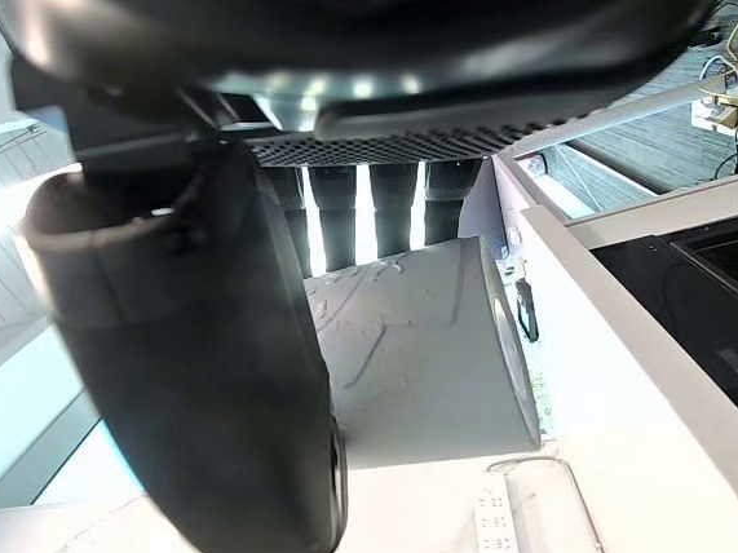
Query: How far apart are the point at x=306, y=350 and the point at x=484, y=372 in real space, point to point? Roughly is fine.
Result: 0.06 m.
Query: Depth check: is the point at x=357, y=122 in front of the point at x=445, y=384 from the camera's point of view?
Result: Yes.
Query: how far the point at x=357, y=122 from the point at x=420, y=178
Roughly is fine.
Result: 0.08 m.
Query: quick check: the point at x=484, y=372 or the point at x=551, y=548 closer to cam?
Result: The point at x=484, y=372.
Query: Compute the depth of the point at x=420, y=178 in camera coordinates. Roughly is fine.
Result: 0.14 m.
